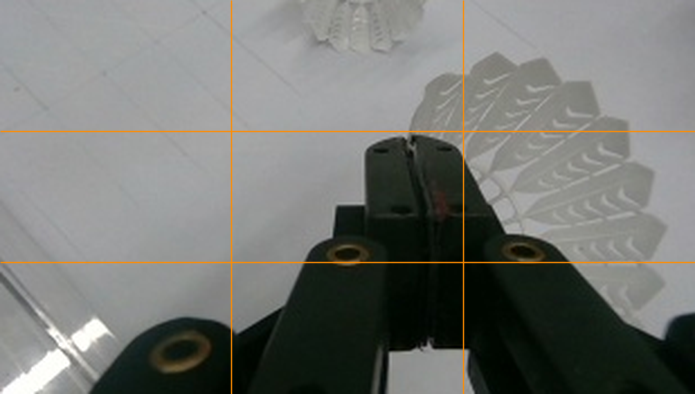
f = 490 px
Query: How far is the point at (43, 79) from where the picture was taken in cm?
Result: 23.9 centimetres
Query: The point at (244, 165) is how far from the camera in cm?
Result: 22.7 centimetres
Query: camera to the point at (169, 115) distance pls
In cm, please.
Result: 23.6 centimetres
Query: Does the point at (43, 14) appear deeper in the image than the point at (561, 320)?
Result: Yep
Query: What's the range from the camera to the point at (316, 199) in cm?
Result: 22.2 centimetres
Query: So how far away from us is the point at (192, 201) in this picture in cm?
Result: 21.8 centimetres
